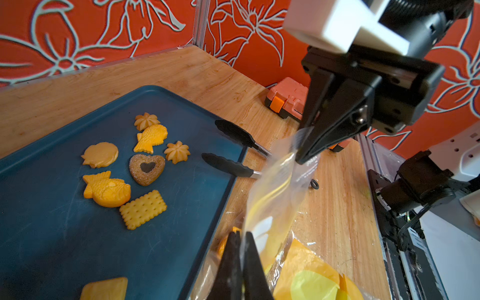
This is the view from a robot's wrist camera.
Q1. Is the separation between the dark blue tray at pixel column 52, row 234 and the tool tip below 9.3 centimeters? Yes or no?
A1. no

